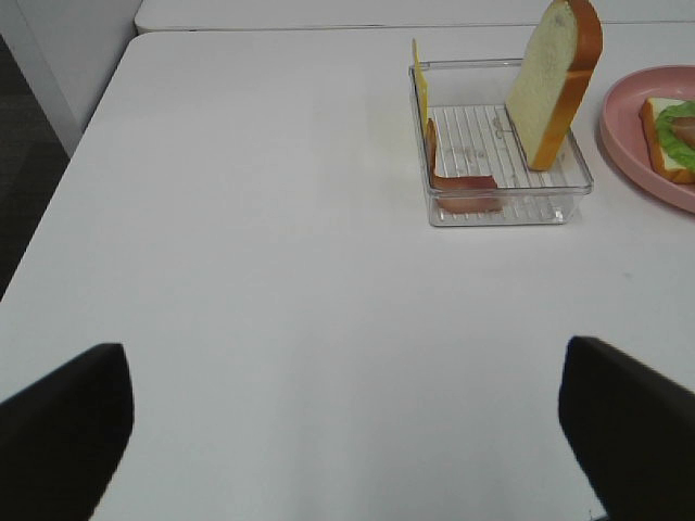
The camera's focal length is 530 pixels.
distance from fingertips to the top bread slice at <566, 43>? A rough figure will do.
approximately 0.42m
